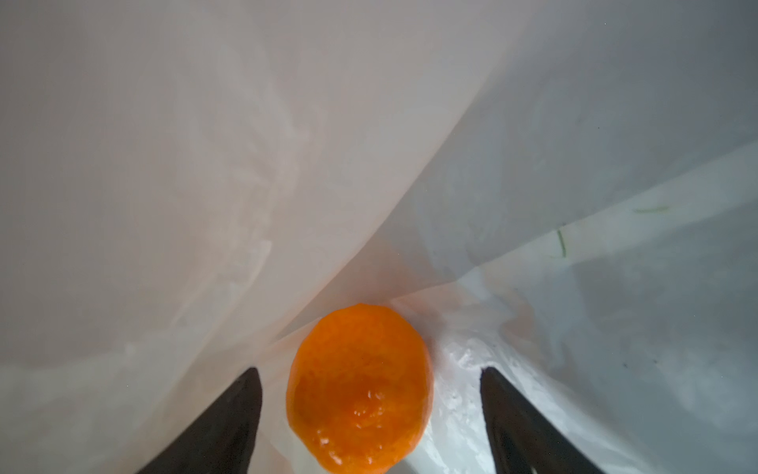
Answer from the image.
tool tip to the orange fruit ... 0.003 meters
